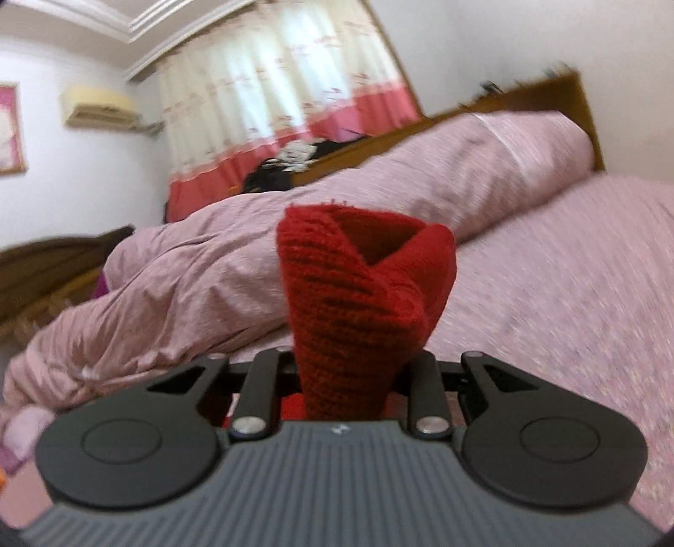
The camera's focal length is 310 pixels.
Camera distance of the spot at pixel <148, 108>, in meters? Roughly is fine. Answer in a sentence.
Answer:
Relative to the camera, the spot at pixel <148, 108> sits at a depth of 2.4 m.
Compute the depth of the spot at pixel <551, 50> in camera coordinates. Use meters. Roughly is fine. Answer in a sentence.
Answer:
The spot at pixel <551, 50> sits 1.4 m from the camera.
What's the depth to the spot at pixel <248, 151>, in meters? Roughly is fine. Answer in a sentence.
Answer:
The picture puts the spot at pixel <248, 151> at a depth of 2.5 m.
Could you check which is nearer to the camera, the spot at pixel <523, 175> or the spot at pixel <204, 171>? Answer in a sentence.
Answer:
In the depth comparison of the spot at pixel <523, 175> and the spot at pixel <204, 171>, the closer one is the spot at pixel <523, 175>.
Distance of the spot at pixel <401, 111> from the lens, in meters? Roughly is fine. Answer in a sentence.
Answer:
The z-distance from the camera to the spot at pixel <401, 111> is 2.3 m.
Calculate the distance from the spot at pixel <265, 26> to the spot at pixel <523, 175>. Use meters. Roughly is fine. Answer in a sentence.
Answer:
The spot at pixel <523, 175> lies at a distance from the spot at pixel <265, 26> of about 2.7 m.
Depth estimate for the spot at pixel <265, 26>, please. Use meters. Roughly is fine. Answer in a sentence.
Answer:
The camera sees the spot at pixel <265, 26> at a depth of 2.2 m.
